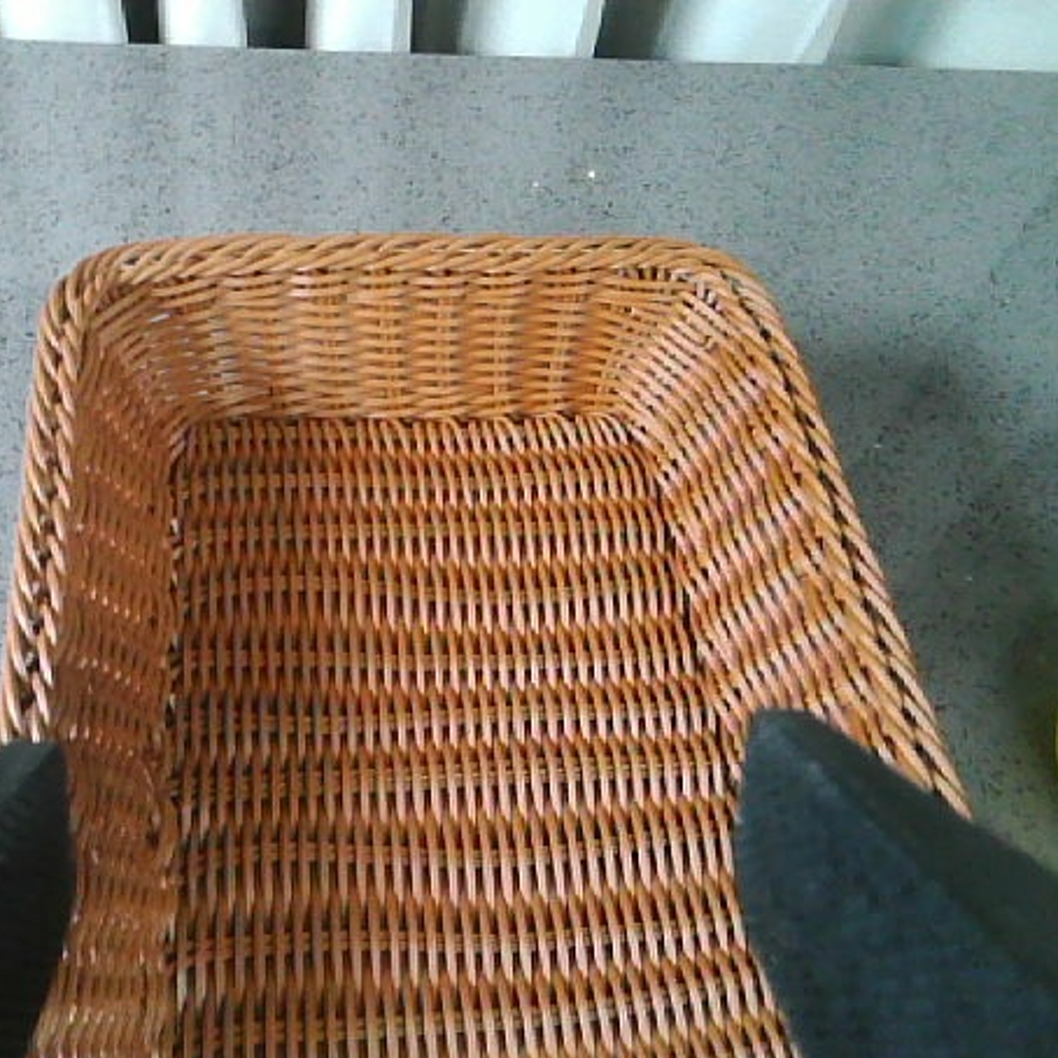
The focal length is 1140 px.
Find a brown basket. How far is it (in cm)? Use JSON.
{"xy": [434, 546], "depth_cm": 38.7}
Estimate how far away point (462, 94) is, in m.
0.553
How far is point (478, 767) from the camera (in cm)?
34.3
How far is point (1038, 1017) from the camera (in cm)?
6.8
